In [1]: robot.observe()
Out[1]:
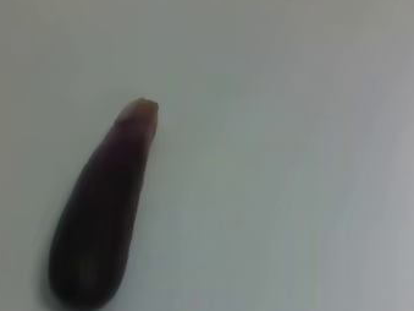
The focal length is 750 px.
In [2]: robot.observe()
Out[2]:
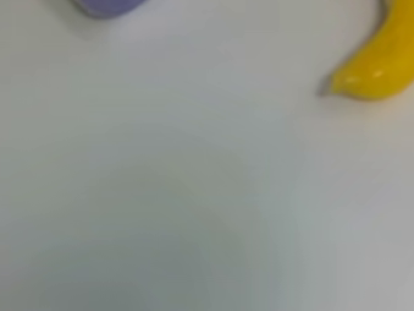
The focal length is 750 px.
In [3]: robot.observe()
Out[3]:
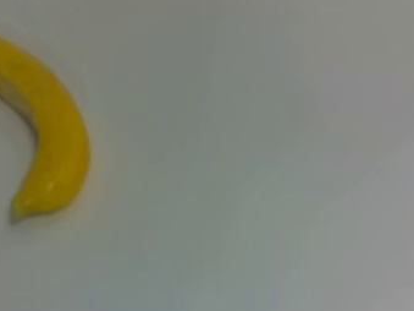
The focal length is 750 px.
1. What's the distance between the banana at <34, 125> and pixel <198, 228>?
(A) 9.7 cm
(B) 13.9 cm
B
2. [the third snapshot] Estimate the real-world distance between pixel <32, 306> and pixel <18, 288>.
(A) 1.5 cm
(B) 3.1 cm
A
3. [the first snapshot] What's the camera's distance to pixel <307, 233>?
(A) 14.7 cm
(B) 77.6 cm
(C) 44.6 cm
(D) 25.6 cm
C
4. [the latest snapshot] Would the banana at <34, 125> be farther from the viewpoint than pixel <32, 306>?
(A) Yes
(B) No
A
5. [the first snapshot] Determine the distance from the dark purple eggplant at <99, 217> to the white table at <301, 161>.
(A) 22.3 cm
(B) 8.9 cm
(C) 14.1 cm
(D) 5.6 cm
C
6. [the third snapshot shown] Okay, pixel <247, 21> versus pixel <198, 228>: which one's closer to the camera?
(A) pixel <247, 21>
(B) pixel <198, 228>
B
